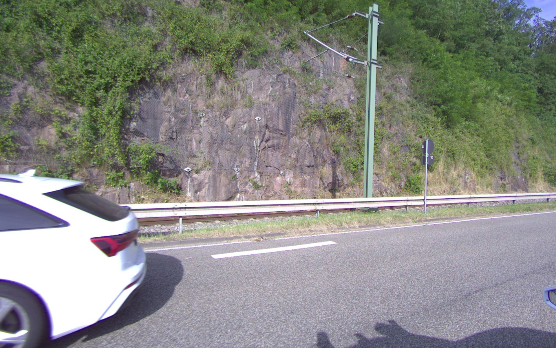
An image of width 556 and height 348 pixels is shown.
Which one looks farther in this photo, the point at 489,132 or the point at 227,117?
the point at 489,132

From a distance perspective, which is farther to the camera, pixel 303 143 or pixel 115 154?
pixel 303 143

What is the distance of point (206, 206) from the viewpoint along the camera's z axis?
2.97 m

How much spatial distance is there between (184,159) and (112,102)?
149 inches

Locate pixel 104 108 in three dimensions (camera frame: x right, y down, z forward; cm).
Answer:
(-718, -265, 1168)

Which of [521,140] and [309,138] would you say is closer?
[309,138]

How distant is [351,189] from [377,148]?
12.8 ft

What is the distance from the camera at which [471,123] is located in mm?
28409

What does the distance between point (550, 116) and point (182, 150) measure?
64411 mm

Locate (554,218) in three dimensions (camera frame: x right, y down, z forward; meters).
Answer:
(10.10, 1.51, 10.49)

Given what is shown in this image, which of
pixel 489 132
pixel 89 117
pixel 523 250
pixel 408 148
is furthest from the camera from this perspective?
pixel 489 132

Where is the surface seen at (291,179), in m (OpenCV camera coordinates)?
(0.65, 0.18, 16.84)

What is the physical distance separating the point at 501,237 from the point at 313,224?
4.65 meters

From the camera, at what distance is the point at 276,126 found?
641 inches

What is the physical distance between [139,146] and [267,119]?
6.78 meters

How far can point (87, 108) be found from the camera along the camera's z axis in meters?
12.1

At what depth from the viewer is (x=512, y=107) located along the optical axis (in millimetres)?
37658

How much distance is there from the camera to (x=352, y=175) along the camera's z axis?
19.3 m

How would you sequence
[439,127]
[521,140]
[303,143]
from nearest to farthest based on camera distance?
[303,143] → [439,127] → [521,140]

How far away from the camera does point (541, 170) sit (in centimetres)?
3857

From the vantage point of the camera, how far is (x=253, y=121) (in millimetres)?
15600

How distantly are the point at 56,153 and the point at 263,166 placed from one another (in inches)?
370

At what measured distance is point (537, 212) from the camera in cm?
1199
